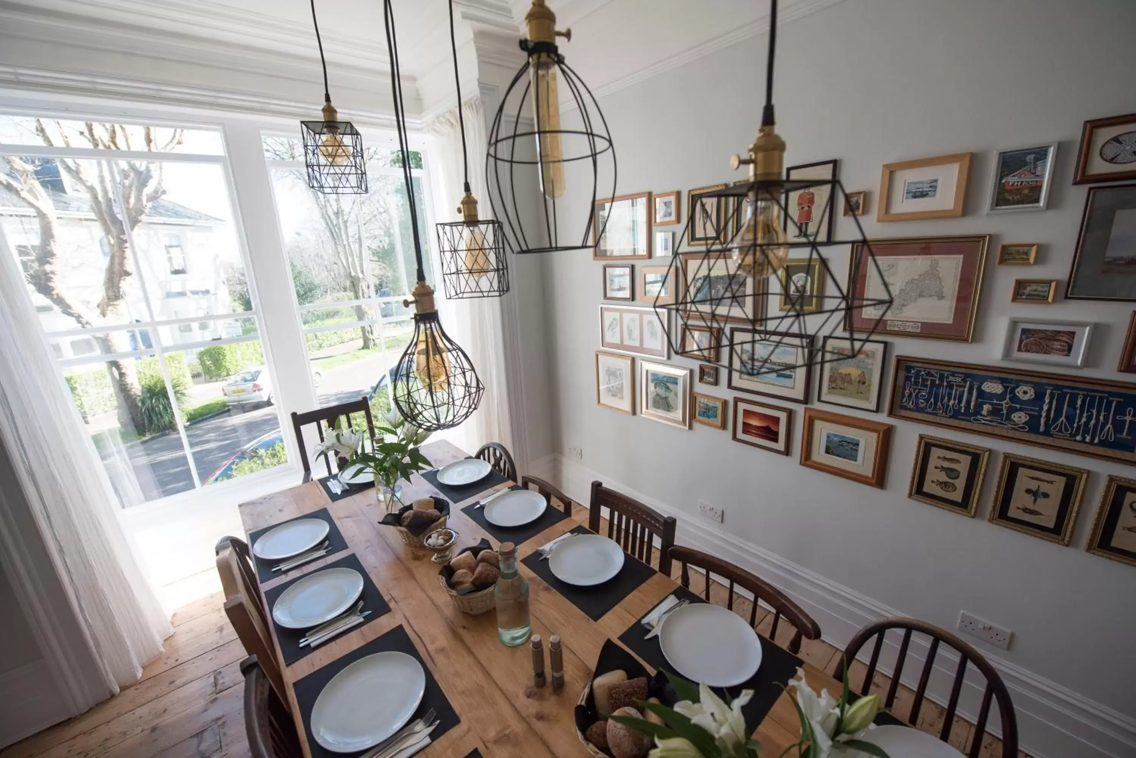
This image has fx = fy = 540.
Measured from the camera, the farther of the black placemat at pixel (x=758, y=682) and the white sheer curtain at pixel (x=473, y=312) is the white sheer curtain.
The width across the glass bottle of water at pixel (x=511, y=599) works out to 0.08 meters.
The direct distance between the white sheer curtain at pixel (x=473, y=312) and the glass bottle of water at pixel (x=511, y=599) works out to 1.78 meters.
The distance from the camera to the glass bottle of water at pixel (x=511, y=599) is 1.28 meters.
